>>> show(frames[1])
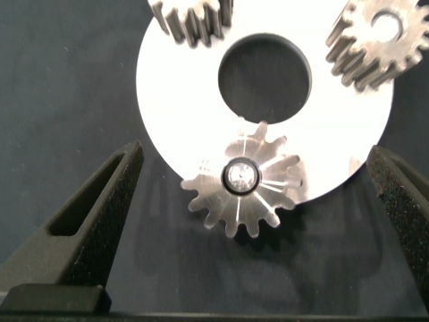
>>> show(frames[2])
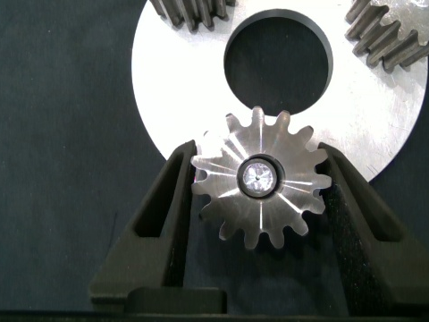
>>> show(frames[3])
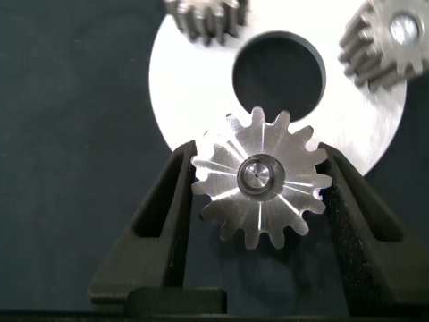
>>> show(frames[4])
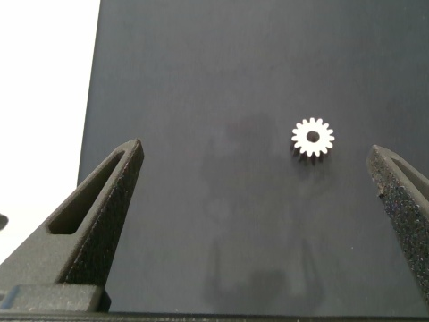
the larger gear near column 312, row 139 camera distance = 35.9 cm
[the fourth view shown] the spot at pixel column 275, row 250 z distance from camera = 34.2 cm
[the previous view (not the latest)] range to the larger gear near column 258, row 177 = 9.9 cm
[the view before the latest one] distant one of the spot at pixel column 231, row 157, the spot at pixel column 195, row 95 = The spot at pixel column 195, row 95
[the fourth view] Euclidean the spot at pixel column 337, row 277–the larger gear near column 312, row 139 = 16.5 cm
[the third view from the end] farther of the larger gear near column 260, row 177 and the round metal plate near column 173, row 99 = The round metal plate
